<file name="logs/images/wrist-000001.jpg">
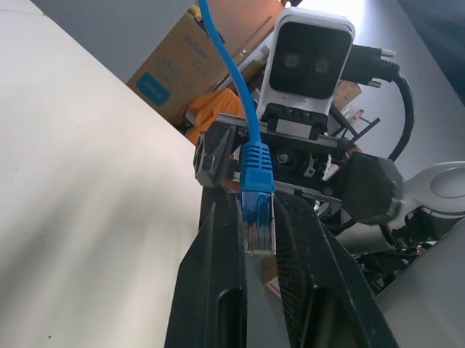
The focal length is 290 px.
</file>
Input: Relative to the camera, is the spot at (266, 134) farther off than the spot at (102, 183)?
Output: no
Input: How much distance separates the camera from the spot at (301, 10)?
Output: approximately 14.1 centimetres
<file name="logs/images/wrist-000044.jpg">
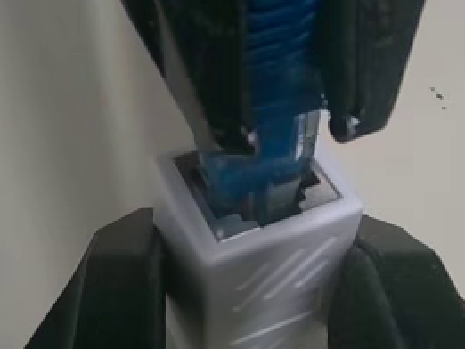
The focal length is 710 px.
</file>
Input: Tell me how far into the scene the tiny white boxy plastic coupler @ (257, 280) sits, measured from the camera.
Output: approximately 8.2 centimetres
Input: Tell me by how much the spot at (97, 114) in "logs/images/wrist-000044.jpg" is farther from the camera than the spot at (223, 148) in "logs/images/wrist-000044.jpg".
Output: approximately 6.1 centimetres
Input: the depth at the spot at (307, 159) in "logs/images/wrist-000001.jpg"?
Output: approximately 17.0 centimetres
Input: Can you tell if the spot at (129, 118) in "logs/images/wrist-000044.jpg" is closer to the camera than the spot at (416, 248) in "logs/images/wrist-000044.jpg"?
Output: no
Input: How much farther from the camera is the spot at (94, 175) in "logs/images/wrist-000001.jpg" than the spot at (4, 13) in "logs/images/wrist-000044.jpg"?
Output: 18.1 centimetres
